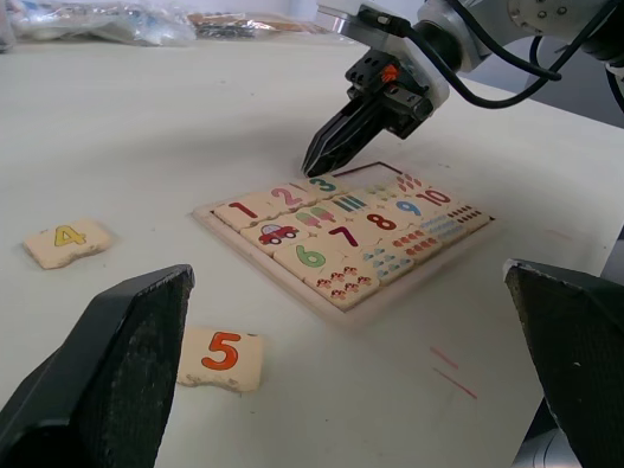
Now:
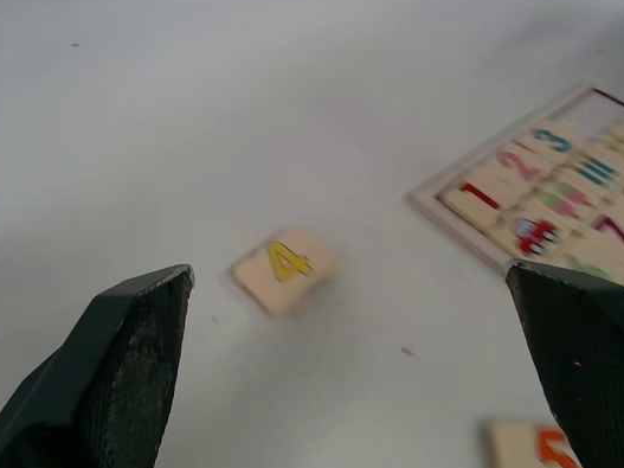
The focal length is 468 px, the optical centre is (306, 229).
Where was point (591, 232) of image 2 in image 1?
[326, 235]
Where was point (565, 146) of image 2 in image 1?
[331, 188]
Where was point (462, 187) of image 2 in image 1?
[232, 204]
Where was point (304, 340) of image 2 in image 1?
[61, 281]
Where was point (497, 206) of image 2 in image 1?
[256, 217]
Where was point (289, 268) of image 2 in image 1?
[68, 241]
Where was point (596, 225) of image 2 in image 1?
[332, 232]
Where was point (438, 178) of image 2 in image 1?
[220, 201]
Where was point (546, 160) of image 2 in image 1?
[311, 195]
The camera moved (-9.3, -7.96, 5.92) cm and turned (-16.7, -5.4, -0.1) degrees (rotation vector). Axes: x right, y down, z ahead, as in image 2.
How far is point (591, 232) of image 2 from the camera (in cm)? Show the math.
In image 1: (326, 235)
Lens distortion: small
Without the rotation = (326, 235) rotated by (16.7, 5.4, 0.1) degrees = (373, 95)
Disparity in x = 373 - 591 = -218 px
Pixels from centre = 373 - 306 = 67 px
Depth = (focal length · move right - pixels from centre · move ahead) / disparity = (468 · (-9.3) - 67 · 5.92) / (-218) = (-4352.4 - 396.64) / (-218) = -4749.04 / (-218) = 21.8 cm
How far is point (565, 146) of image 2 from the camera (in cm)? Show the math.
In image 1: (331, 188)
Lens distortion: small
Without the rotation = (331, 188) rotated by (16.7, 5.4, 0.1) degrees = (380, 41)
Disparity in x = 380 - 565 = -185 px
Pixels from centre = 380 - 306 = 74 px
Depth = (focal length · move right - pixels from centre · move ahead) / disparity = (468 · (-9.3) - 74 · 5.92) / (-185) = (-4352.4 - 438.08) / (-185) = -4790.48 / (-185) = 25.9 cm
